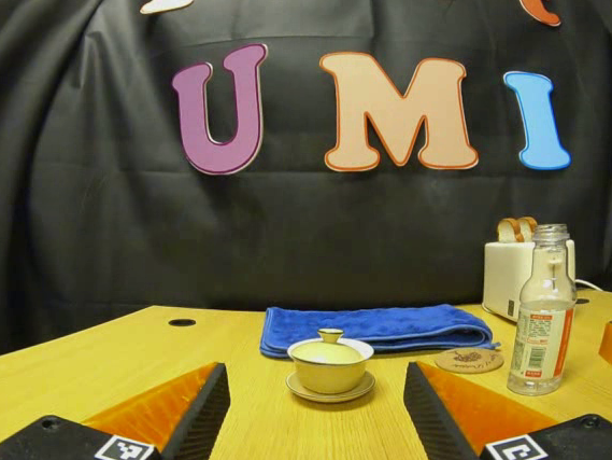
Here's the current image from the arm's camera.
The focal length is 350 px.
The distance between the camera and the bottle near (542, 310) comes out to 249 millimetres.
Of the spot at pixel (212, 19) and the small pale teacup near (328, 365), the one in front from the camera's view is the small pale teacup near (328, 365).
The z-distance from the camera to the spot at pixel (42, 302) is 618 millimetres.
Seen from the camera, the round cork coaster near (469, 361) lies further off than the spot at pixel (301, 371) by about 71 millimetres.
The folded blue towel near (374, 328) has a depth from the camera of 476 millimetres.
